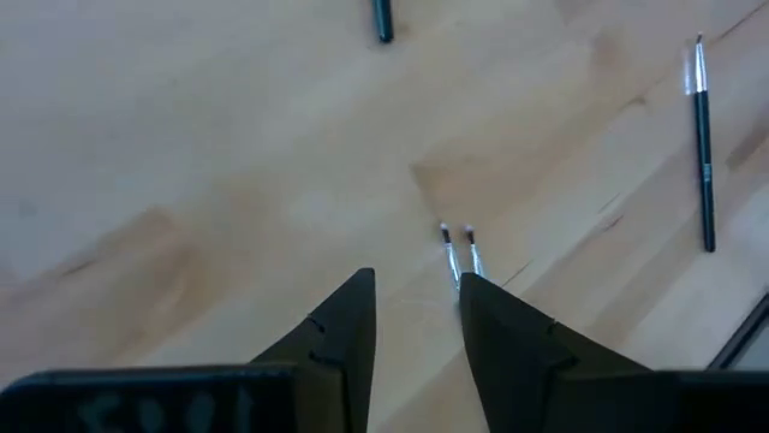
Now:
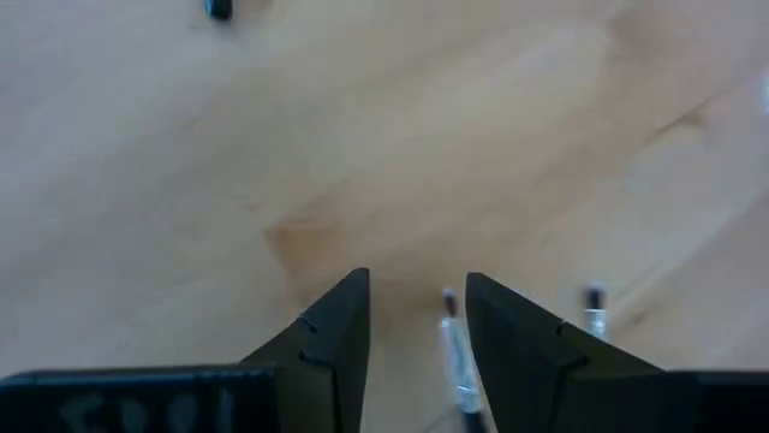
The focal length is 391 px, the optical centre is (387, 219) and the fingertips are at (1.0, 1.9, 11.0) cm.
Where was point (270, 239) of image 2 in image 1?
[412, 170]
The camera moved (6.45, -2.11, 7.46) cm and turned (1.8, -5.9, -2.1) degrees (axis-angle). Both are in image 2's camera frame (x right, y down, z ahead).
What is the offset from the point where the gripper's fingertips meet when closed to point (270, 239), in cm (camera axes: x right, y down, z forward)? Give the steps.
In image 1: (412, 170)
Lens distortion: small
Without the rotation = (412, 170) rotated by (-1.8, 5.9, 2.1) degrees = (454, 184)
Shift in x = 454 - 270 = 184 px
Pixels from centre = 454 - 387 = 67 px
Depth = (focal length · move right - pixels from centre · move ahead) / shift = (391 · 6.45 - 67 · 7.46) / 184 = (2521.95 - 499.82) / 184 = 2022.13 / 184 = 11.0 cm
Right of the camera = (x - centre x) · depth / focal length = (270 - 387) · 11.0 / 391 = -3.3 cm
Down from the camera = (y - centre y) · depth / focal length = (239 - 219) · 11.0 / 391 = 0.6 cm
From the fingertips = (right, down, depth) - fingertips = (-3.3, 0.6, 11.0) - (1.0, 1.9, 11.0) = (-4.3, -1.3, 0.0) cm
Between the fingers? maybe
